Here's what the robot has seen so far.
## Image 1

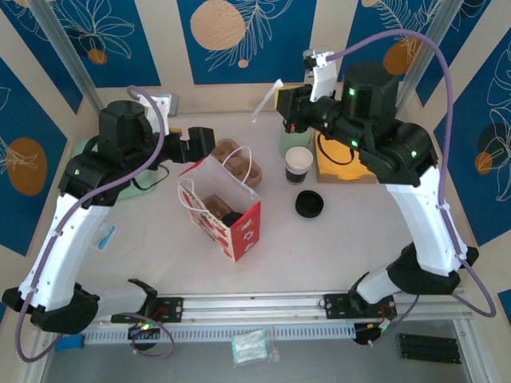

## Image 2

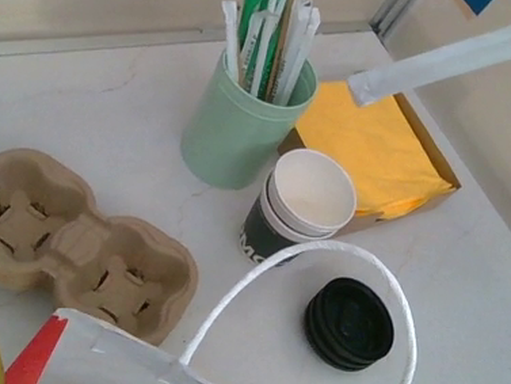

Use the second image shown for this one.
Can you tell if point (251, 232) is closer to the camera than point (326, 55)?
Yes
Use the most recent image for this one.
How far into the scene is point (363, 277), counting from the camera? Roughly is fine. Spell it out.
Twenty-five inches
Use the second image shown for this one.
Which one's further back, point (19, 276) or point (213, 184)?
Point (213, 184)
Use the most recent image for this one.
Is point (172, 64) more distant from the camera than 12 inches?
Yes
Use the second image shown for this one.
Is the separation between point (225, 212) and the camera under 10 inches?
No
